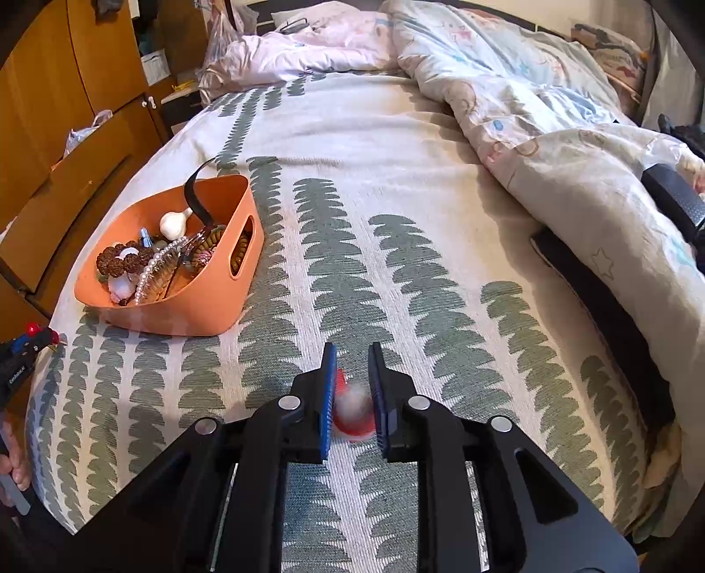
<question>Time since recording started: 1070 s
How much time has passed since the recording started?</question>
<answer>1070 s</answer>
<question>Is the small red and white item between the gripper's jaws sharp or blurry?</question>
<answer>Blurry</answer>
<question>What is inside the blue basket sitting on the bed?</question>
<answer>The basket is orange, and holds assorted small items.</answer>
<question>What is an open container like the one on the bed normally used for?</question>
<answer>Holding and carrying small items</answer>
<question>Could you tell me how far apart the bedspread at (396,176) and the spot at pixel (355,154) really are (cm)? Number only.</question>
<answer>7.9</answer>
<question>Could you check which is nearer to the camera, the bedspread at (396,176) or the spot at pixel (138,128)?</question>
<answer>bedspread at (396,176)</answer>
